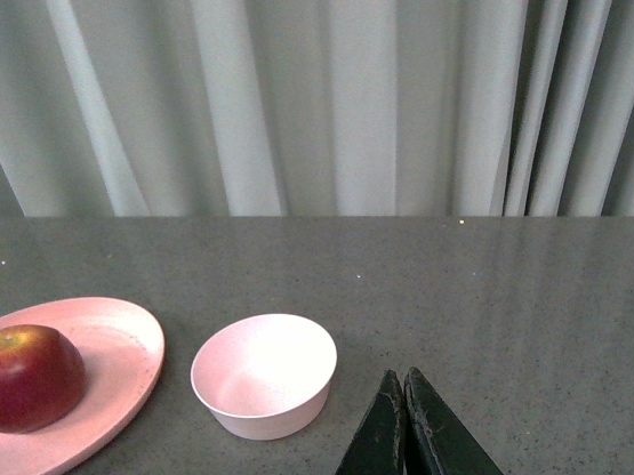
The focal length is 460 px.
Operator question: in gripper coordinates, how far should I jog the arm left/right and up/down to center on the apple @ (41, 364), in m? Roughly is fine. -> Left: 0.27 metres / down: 0.17 metres
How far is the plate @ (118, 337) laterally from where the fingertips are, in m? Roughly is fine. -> Left: 0.26 metres
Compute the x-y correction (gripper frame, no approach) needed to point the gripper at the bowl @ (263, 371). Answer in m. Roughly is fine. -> Left: 0.10 metres / down: 0.22 metres
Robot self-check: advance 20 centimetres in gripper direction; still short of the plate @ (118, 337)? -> Yes
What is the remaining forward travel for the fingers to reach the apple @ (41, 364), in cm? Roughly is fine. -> 20 centimetres
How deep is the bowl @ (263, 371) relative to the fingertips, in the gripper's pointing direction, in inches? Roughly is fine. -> 10 inches
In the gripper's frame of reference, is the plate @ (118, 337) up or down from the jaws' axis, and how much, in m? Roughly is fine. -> Down: 0.21 metres
